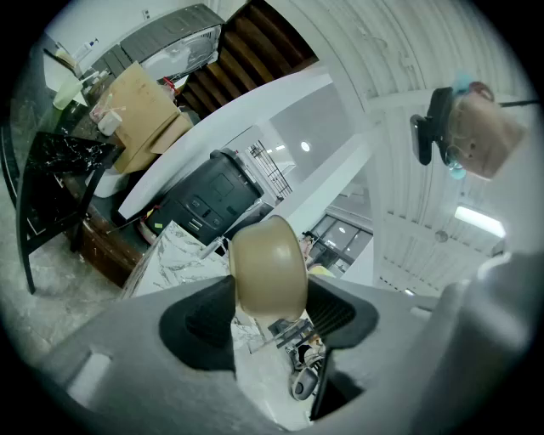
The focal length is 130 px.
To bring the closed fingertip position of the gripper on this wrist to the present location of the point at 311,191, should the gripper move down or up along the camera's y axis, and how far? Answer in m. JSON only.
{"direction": "up", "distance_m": 0.236}

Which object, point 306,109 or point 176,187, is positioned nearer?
point 176,187

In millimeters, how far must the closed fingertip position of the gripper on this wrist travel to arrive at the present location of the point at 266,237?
36

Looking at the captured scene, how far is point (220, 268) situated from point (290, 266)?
69.3 cm

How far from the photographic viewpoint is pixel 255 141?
2.025 m

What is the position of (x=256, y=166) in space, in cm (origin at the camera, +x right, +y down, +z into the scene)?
(-70.5, -227.0, 563.6)

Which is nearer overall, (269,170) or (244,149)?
(244,149)

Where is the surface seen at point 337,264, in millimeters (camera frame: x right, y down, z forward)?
(3146, 2346, 5482)

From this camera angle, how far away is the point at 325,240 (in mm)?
6627

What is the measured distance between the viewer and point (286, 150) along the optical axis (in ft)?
17.873

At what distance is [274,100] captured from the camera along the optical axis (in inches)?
42.35

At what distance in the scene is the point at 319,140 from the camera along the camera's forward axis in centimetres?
390.1

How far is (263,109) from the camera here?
3.853 feet

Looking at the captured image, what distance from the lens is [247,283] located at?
0.103 metres

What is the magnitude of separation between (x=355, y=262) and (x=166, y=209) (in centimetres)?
626.3

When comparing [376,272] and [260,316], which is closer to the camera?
[260,316]

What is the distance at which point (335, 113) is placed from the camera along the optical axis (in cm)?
276.0

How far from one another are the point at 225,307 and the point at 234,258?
0.045 m

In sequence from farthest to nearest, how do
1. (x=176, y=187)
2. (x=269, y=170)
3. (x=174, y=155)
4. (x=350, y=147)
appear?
(x=269, y=170), (x=350, y=147), (x=176, y=187), (x=174, y=155)

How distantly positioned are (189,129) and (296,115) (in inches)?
174.96

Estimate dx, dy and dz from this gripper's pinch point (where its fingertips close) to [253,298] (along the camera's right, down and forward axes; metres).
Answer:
(-0.024, 0.022, -0.007)

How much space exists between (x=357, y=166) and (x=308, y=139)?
3.967 metres

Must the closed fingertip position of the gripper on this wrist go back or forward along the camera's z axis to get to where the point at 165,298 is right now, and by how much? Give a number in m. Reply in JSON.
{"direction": "back", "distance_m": 0.054}

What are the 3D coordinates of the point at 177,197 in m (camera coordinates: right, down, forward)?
(-0.718, -0.137, 0.843)

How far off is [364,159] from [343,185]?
435 millimetres

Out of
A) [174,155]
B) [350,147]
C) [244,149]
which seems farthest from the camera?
[244,149]

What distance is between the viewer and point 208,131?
2.313ft
